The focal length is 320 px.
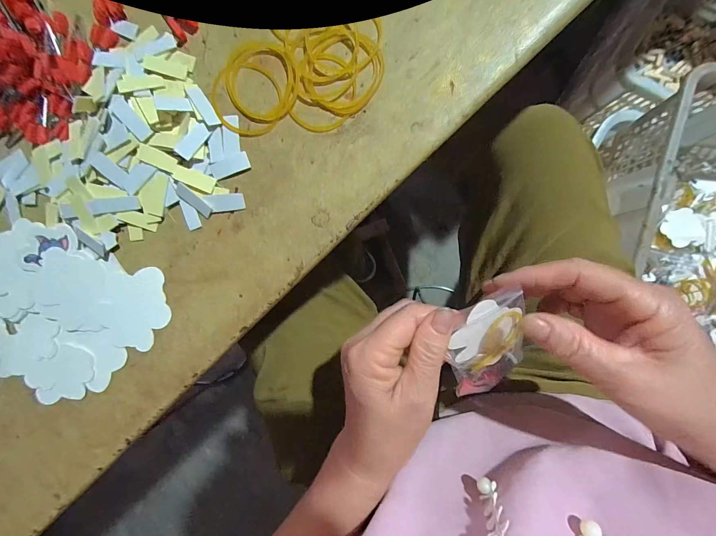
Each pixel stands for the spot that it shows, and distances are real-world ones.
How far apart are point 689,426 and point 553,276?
0.09m

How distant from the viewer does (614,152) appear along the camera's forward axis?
54.7 cm

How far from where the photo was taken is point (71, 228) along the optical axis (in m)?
0.23

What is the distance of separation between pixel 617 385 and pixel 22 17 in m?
0.44

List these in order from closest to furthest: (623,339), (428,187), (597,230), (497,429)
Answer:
(623,339)
(497,429)
(597,230)
(428,187)

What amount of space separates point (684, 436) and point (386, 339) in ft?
0.52

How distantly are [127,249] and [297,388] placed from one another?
0.20 meters

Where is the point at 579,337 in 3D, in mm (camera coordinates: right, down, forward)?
(123, 38, 178)

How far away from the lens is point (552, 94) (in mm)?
834

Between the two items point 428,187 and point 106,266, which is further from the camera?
point 428,187

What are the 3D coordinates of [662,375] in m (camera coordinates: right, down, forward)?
(0.157, 0.056, 0.166)

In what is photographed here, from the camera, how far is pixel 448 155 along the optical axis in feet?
2.95

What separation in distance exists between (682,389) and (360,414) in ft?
0.56

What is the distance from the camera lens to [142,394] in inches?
9.35

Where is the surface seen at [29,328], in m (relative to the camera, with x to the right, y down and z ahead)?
(-0.252, 0.046, 0.246)

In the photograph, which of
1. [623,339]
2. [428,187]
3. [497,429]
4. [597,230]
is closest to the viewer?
[623,339]

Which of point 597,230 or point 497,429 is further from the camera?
point 597,230

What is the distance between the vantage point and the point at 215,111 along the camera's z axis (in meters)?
0.22

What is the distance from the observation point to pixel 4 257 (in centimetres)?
24.1

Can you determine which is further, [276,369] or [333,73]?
[276,369]

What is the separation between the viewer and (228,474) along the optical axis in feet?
3.66

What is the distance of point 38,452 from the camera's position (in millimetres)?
256

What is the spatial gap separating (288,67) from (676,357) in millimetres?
277
